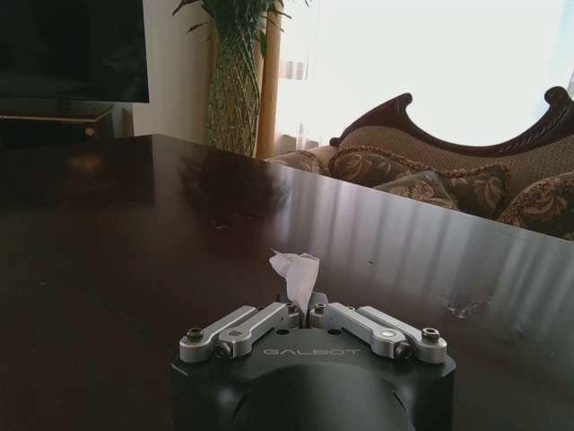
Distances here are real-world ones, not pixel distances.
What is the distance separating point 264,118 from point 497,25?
1547mm

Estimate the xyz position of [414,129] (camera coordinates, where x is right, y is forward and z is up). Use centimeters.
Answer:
(60.4, 160.7, 40.3)

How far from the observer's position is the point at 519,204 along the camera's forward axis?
1.21 meters

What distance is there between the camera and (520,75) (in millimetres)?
1793

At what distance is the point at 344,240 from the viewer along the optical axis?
341mm

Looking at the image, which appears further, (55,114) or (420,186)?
(55,114)

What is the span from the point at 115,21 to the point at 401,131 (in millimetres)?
1665

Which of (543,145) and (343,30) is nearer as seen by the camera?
(543,145)

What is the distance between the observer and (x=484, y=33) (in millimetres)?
1831

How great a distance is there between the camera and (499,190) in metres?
1.29

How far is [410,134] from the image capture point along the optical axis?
5.275 feet

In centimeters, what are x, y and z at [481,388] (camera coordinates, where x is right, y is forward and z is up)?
(10.9, 19.2, -9.4)

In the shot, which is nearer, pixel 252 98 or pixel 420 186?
pixel 420 186

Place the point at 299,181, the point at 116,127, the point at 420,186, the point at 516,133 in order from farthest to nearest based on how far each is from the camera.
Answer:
the point at 116,127 → the point at 516,133 → the point at 420,186 → the point at 299,181

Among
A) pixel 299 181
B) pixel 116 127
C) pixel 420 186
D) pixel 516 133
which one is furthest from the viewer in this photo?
pixel 116 127

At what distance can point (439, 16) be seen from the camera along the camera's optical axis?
192.3 centimetres

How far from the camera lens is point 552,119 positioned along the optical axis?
4.348 feet

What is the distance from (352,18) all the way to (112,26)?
1422mm

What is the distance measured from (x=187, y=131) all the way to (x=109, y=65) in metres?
0.87

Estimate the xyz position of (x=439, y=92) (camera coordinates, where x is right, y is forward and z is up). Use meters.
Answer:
(0.909, 2.024, 0.723)

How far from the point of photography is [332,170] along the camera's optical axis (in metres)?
1.58

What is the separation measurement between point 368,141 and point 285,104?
3.981 feet

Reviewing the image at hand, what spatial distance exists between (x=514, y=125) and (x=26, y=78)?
8.599ft
